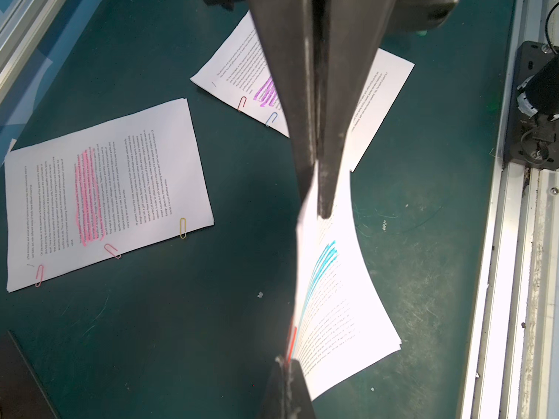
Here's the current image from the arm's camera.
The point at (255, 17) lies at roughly 8 cm from the camera.
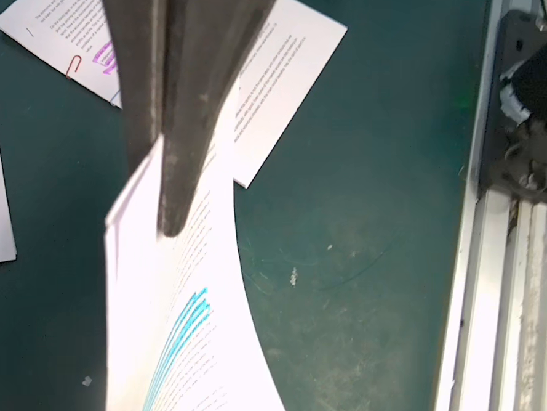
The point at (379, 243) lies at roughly 41 cm from the camera.
